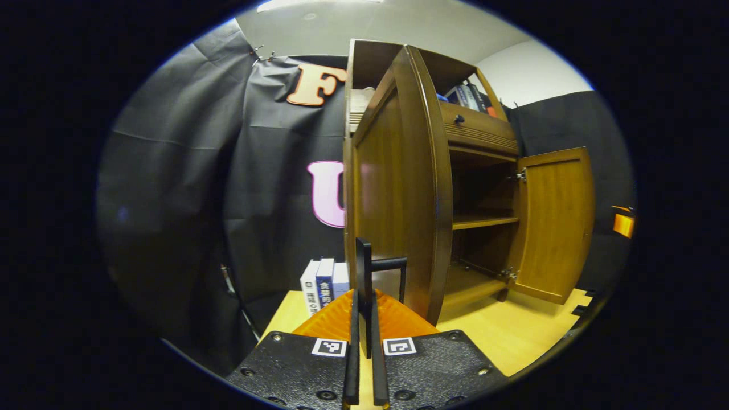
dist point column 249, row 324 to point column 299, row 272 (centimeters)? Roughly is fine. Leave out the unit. 36
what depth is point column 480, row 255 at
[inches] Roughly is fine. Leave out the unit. 26
